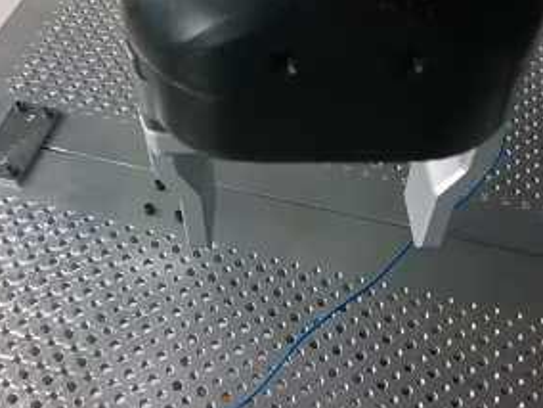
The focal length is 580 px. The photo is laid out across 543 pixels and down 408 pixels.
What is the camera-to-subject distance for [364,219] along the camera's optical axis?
56.3 centimetres

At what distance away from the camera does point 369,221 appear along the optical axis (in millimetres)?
562

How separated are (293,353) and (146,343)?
12.2 cm

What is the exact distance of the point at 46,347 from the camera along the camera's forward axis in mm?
474

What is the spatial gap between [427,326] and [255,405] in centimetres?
16.3

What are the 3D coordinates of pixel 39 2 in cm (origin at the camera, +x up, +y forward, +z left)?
(24.6, 71.9, 28.5)

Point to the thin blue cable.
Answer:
[335, 311]

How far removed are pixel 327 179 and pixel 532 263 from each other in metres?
0.21

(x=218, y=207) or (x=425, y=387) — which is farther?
(x=218, y=207)

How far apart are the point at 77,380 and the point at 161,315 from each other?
0.08 m

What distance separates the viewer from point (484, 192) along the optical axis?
58.9cm

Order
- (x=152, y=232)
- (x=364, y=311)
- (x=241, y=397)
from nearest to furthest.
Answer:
(x=241, y=397) < (x=364, y=311) < (x=152, y=232)

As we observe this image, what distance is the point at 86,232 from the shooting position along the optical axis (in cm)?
53.8

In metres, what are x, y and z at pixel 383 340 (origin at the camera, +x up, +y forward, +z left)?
(-0.116, 0.493, -0.095)

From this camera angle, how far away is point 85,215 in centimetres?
54.8

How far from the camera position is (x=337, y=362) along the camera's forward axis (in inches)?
18.87

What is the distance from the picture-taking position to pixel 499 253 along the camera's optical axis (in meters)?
0.55

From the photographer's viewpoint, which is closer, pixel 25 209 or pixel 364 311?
pixel 364 311
